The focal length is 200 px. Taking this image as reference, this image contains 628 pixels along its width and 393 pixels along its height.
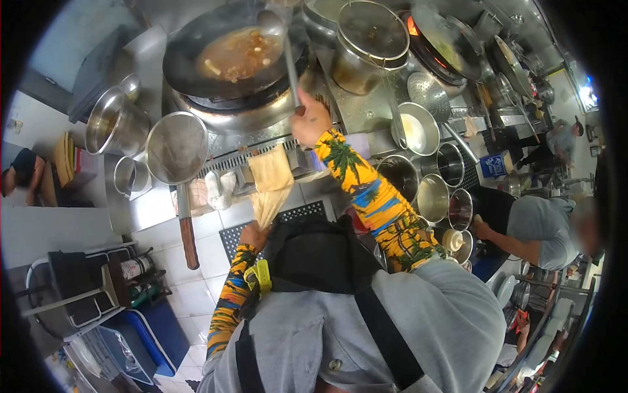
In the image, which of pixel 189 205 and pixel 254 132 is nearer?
pixel 189 205

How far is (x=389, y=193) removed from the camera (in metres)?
0.328

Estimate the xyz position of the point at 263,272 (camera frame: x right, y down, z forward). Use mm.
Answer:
(-67, 121, 310)

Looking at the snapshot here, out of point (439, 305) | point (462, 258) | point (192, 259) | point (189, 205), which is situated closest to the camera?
point (439, 305)

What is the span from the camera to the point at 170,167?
57.2 cm

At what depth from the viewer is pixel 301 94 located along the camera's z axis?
362mm

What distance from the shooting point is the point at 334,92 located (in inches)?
25.06

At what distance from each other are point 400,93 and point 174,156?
0.883m

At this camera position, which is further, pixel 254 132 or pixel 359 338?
pixel 254 132

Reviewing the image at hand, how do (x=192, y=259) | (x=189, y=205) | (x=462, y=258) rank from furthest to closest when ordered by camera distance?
(x=462, y=258) → (x=189, y=205) → (x=192, y=259)

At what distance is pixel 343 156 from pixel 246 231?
34.8cm

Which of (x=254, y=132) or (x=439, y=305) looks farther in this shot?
(x=254, y=132)

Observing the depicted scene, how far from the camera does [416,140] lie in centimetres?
60.0

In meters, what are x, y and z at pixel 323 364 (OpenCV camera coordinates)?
(0.019, 0.160, 0.143)

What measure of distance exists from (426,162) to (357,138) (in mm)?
313

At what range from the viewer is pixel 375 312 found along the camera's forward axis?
176mm

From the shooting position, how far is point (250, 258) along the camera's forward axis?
480 millimetres

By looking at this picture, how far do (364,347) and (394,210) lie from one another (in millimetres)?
236

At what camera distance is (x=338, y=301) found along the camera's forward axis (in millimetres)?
212

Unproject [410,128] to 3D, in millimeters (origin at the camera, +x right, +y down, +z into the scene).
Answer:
(380, -248, 609)

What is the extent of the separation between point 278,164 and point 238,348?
0.474 meters

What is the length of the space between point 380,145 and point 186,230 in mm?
684

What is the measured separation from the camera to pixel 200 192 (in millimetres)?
548
